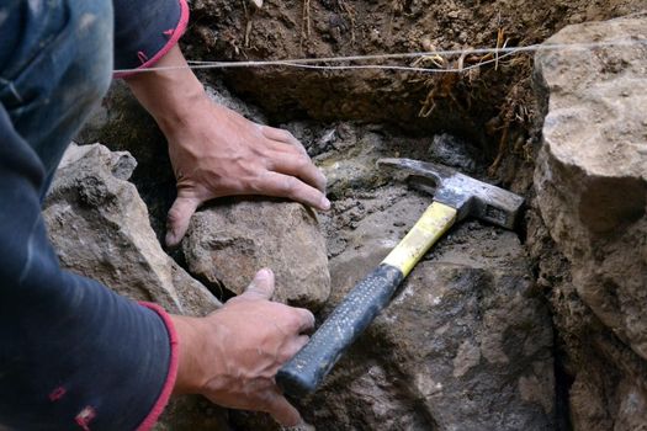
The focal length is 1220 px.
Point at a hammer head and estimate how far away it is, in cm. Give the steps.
Position in the image: (461, 191)
Endpoints: (380, 159), (516, 214)
Size in pixels = √((516 − 380)² + (214 − 159)²) = 147 px
Real size ≈ 16.3 cm
Distance = focal length × real size ÷ size in pixels = 1220 × 16.3 ÷ 147 = 135.3 cm
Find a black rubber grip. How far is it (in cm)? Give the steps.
Position in the image: (339, 331)
Endpoints: (285, 392), (394, 267)
Size in pixels = √((394 − 285)² + (392 − 267)²) = 166 px
Real size ≈ 16.2 cm
Distance = focal length × real size ÷ size in pixels = 1220 × 16.2 ÷ 166 = 119.1 cm
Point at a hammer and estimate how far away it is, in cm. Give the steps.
Position in the image: (397, 265)
Endpoints: (284, 390), (473, 179)
Size in pixels = √((473 − 284)² + (390 − 179)²) = 283 px
Real size ≈ 29.8 cm
Distance = focal length × real size ÷ size in pixels = 1220 × 29.8 ÷ 283 = 128.5 cm
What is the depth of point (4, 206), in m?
0.95
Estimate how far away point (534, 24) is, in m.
1.39
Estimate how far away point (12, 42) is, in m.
0.98
